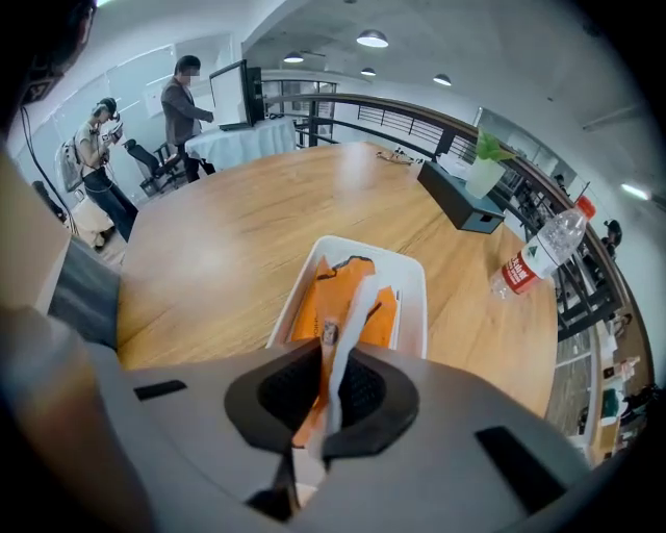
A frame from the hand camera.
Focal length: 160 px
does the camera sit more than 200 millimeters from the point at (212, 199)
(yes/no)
yes

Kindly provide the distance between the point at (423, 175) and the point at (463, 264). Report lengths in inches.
About 13.0 inches, straight-line.

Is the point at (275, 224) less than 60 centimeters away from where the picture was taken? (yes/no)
yes

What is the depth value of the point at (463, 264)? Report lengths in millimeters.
Close to 253 millimeters.

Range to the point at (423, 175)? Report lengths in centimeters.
I'd say 42.1 centimeters.

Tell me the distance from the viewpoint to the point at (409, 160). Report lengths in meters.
It's about 0.563 meters away.

